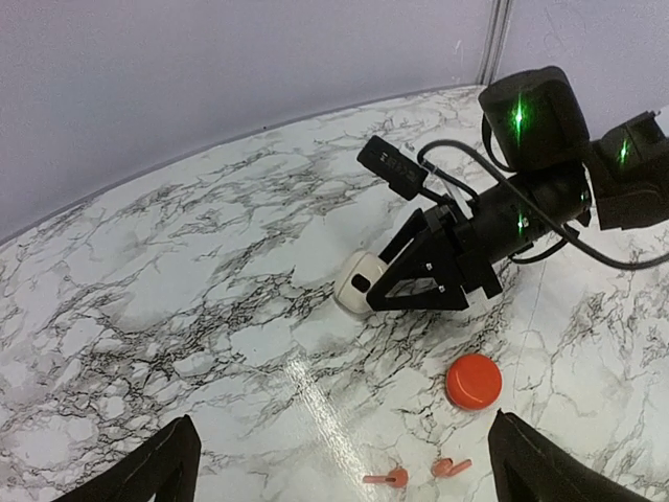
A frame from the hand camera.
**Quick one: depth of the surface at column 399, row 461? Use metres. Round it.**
0.24

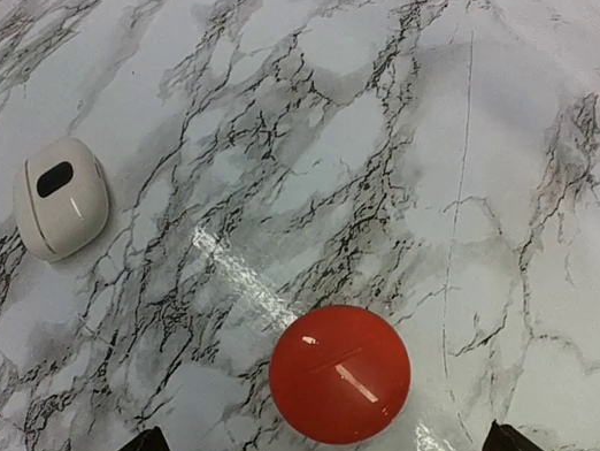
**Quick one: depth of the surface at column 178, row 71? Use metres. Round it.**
0.19

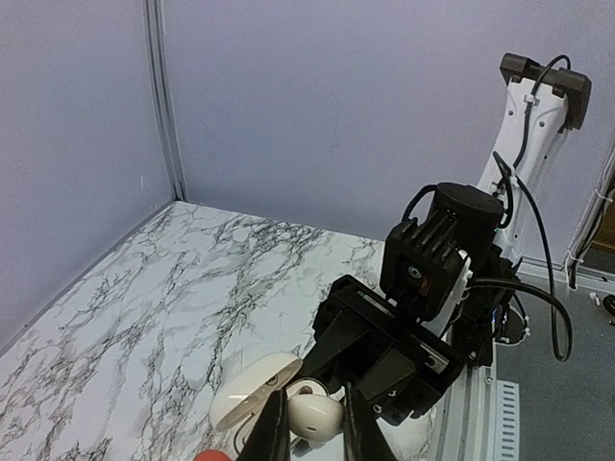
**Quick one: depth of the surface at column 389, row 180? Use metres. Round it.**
0.66

